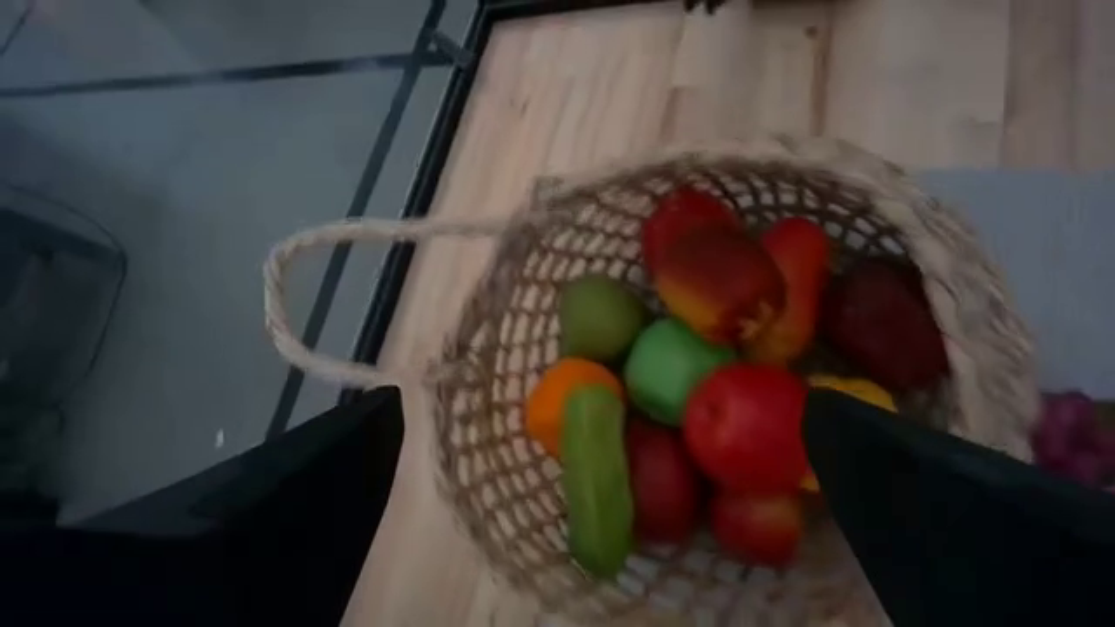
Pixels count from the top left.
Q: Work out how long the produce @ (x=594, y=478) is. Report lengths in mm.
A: 119 millimetres
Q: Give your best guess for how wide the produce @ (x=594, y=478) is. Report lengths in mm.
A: 42 millimetres
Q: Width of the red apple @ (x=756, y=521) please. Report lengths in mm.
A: 56 millimetres
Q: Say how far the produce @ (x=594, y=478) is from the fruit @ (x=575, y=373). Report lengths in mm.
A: 81 millimetres
